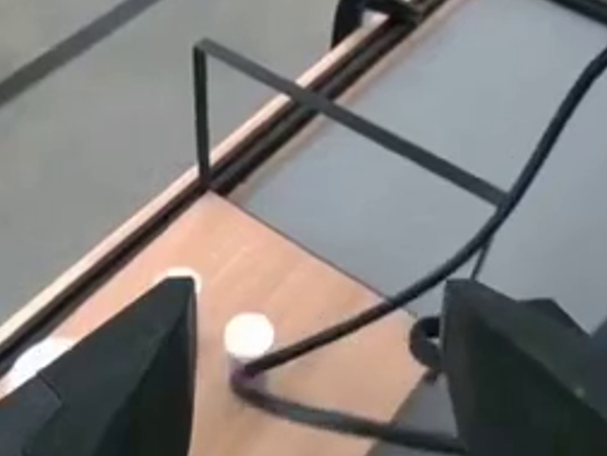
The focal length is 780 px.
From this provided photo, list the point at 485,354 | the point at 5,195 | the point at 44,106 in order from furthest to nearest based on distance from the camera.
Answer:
the point at 44,106
the point at 5,195
the point at 485,354

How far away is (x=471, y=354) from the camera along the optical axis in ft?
0.319

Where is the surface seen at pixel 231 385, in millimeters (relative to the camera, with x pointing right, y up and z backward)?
(-44, -94, -471)

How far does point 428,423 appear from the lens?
515 millimetres

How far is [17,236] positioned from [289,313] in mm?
1236

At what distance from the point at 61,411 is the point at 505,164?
0.625 metres

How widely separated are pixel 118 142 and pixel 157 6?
1.718ft

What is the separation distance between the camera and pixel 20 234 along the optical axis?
1601 millimetres

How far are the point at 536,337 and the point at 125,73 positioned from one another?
1.930 metres

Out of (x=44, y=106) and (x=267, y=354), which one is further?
(x=44, y=106)

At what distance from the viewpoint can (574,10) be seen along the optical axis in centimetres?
79.1

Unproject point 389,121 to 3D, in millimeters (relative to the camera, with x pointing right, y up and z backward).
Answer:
(74, 94, -685)

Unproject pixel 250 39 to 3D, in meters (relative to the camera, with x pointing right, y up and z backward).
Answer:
(-0.141, 0.492, -2.001)

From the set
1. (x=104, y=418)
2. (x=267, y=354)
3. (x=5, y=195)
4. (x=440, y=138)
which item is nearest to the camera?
(x=104, y=418)

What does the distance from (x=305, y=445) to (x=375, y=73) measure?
385 mm

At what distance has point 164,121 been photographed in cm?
181.5

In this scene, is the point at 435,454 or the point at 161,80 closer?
the point at 435,454

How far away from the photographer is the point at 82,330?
0.492 metres

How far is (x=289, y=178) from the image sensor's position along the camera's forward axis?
64.0 centimetres

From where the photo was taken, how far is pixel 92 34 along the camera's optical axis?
6.581 ft

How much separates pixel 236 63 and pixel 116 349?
0.388 metres

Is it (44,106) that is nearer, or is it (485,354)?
(485,354)

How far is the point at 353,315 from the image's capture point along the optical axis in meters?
0.512
